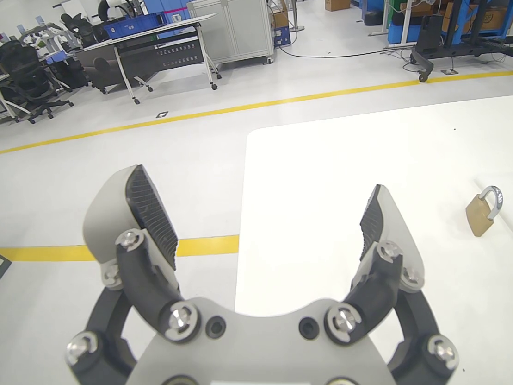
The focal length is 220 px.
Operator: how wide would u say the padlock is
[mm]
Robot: 34 mm
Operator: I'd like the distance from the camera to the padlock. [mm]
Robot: 263 mm
